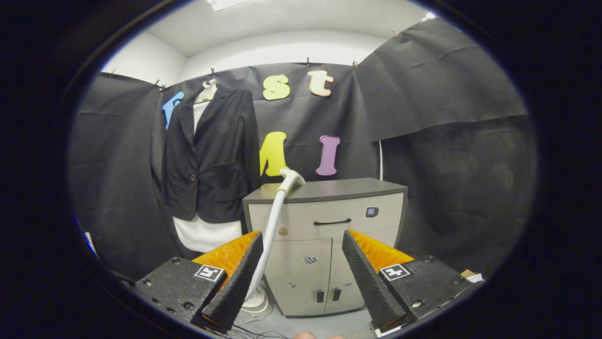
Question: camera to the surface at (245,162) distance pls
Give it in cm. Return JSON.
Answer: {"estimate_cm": 56.5}

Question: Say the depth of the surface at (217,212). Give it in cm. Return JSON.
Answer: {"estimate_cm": 50.5}

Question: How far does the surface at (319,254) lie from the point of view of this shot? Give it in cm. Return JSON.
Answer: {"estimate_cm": 45.0}

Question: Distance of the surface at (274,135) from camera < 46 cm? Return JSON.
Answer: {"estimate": false}

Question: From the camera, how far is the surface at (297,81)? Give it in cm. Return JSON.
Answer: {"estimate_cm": 102.7}

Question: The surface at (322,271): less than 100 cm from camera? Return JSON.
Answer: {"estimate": true}

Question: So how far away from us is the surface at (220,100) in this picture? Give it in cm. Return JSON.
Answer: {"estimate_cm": 53.8}

